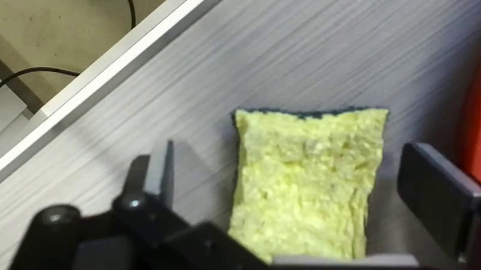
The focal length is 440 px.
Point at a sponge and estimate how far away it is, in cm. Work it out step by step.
Location: (310, 155)
Edges: (237, 181), (372, 187)
Size in the image = √((372 - 237)² + (187 - 181)²) = 135 px
Physical size ≈ 4.7 cm
Depth = focal length × physical size / size in the image = 440 × 4.7 / 135 = 15.3 cm
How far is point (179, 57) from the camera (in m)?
0.155
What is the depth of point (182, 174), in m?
0.172
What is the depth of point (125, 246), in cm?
11.4
